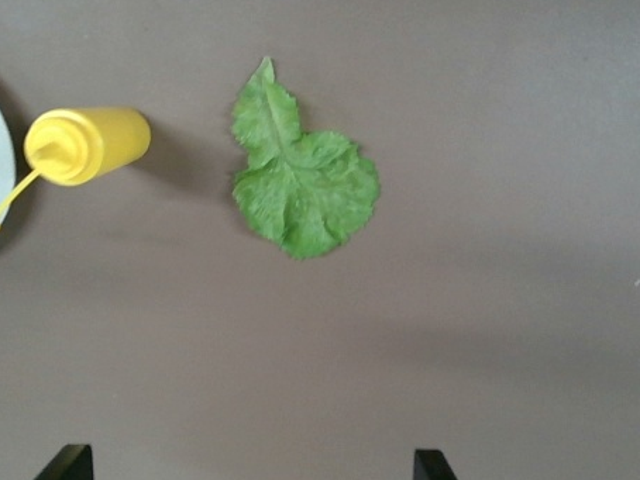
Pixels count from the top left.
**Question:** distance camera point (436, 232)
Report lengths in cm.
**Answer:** The depth is 49.9 cm.

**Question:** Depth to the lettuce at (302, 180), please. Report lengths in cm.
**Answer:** The camera is 47.5 cm from the lettuce at (302, 180).

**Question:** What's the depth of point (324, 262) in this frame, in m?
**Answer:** Approximately 0.504 m.

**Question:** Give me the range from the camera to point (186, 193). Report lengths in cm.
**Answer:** Looks like 48.7 cm.

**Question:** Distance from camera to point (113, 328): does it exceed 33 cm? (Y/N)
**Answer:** Y.

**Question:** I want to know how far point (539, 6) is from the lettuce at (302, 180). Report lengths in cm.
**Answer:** roughly 23.8 cm

